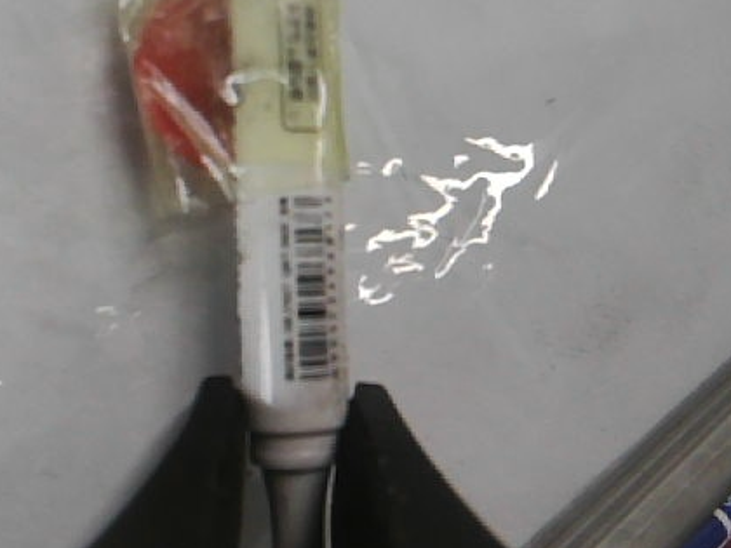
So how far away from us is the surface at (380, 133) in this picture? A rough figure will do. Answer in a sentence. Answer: Relative to the camera, the surface at (380, 133) sits at a depth of 6 in.
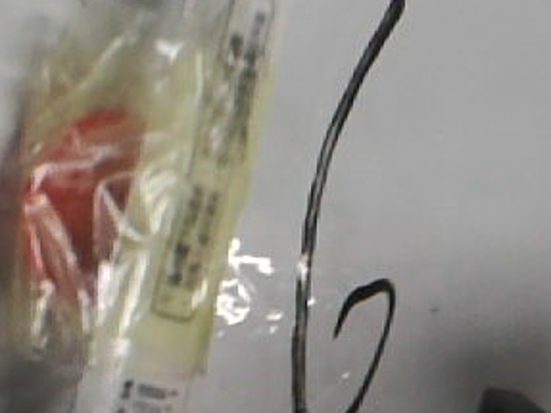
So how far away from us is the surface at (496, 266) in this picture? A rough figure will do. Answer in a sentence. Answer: Relative to the camera, the surface at (496, 266) sits at a depth of 9 in.
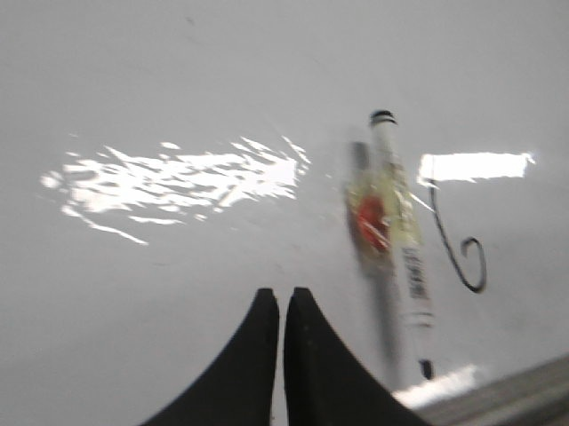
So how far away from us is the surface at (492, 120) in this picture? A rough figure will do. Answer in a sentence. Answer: Relative to the camera, the surface at (492, 120) sits at a depth of 13 in.
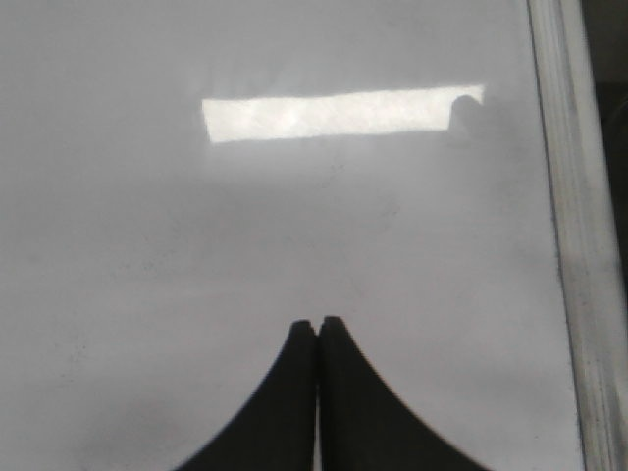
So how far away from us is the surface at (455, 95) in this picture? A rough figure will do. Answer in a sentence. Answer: Relative to the camera, the surface at (455, 95) sits at a depth of 8 in.
